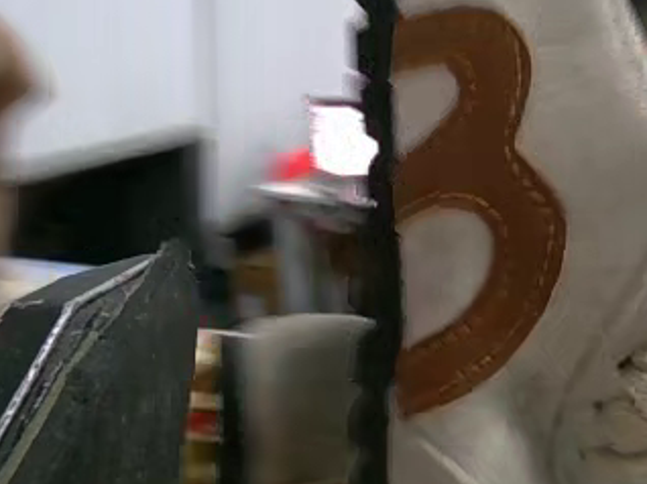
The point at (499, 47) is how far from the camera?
4.7 inches
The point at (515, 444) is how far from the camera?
4.9 inches
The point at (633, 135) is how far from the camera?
4.3 inches
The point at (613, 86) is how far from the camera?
4.3 inches
